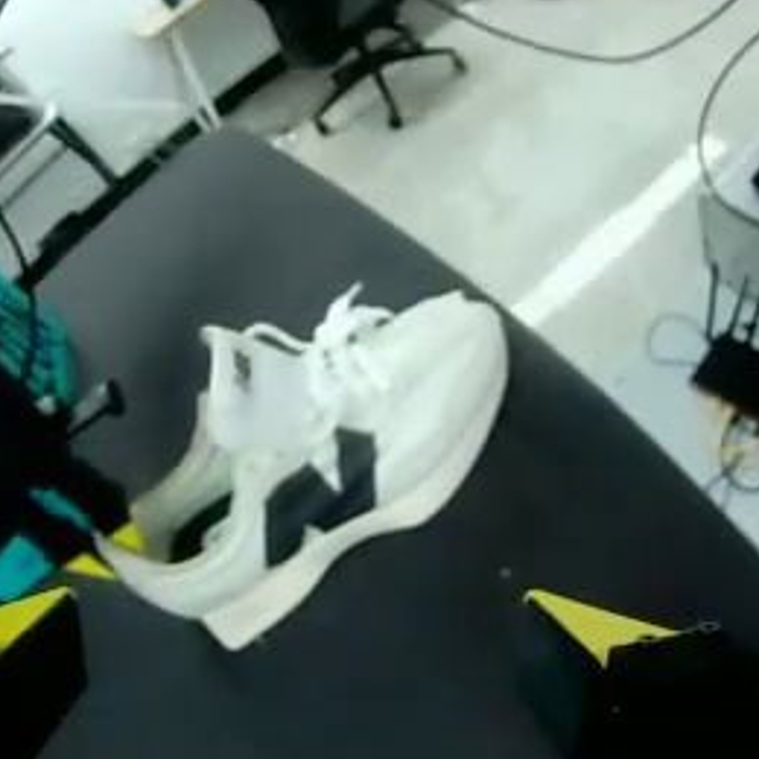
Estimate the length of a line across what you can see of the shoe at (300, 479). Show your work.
Real size ≈ 24.4 cm
Opposite edges: (222, 641), (381, 313)
Size in the image = √((381 − 222)² + (641 − 313)²) = 365 px
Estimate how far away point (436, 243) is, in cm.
170.1
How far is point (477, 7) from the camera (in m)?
2.51
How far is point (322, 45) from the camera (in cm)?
207.1
